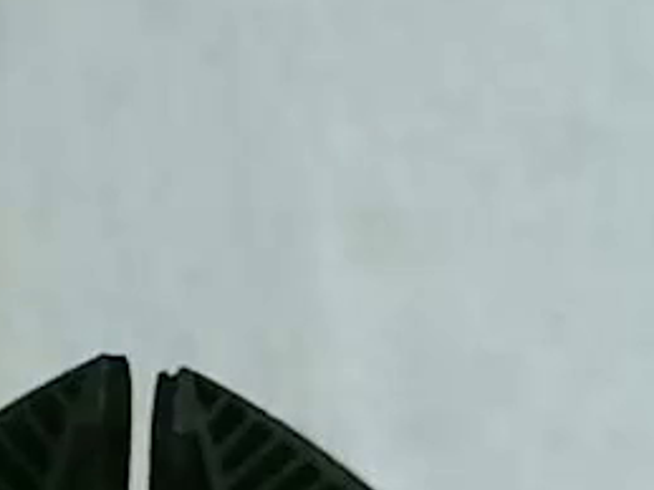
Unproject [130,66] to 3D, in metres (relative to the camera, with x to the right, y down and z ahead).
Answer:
(-0.034, -0.031, 0.199)

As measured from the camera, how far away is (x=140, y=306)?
0.203 metres

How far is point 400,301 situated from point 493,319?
17mm

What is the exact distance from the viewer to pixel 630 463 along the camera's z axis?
0.221 metres

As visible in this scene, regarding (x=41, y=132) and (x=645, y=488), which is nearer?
(x=41, y=132)

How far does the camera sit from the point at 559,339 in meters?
0.217

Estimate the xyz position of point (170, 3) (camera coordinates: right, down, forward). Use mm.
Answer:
(-27, -42, 199)

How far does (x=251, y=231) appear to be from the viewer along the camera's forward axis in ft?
0.674

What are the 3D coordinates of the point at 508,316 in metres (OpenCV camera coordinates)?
(0.033, 0.013, 0.215)

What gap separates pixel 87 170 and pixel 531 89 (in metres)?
0.080

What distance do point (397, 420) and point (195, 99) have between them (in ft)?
0.227

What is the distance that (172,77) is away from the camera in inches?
7.87

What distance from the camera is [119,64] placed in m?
0.198

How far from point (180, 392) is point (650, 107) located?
12.0 cm

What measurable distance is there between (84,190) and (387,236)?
5.5 cm

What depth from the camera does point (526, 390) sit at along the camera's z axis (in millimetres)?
217

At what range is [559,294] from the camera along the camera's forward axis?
0.216 metres

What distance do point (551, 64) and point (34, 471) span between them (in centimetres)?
13.3

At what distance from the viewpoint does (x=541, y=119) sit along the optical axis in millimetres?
212
